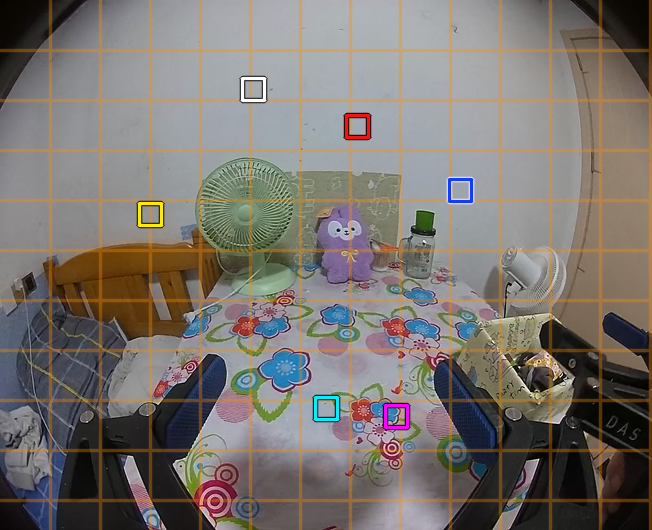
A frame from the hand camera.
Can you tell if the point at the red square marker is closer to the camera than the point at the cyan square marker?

No.

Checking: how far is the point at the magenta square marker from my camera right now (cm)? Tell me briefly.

Around 29.4 cm.

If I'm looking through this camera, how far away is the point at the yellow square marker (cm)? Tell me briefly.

About 63.1 cm from the camera.

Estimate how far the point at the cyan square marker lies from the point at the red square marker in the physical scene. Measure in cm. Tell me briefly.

Roughly 69.4 cm in a straight line.

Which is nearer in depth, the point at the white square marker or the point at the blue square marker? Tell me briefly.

It's the point at the white square marker.

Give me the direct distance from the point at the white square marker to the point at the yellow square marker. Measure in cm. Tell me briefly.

Around 49.4 cm.

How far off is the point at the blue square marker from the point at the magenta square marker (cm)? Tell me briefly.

Close to 74.2 cm.

